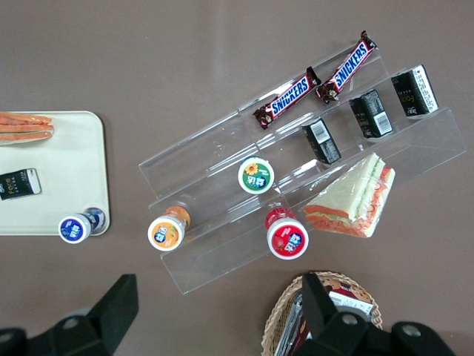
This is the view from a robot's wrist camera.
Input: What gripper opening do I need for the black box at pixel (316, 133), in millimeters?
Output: 35 mm
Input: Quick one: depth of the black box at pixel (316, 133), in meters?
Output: 0.452 m
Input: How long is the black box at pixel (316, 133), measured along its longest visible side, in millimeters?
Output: 72 mm
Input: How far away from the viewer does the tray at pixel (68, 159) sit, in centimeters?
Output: 60.8 cm
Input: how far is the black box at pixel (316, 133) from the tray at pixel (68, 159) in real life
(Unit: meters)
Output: 0.515 m
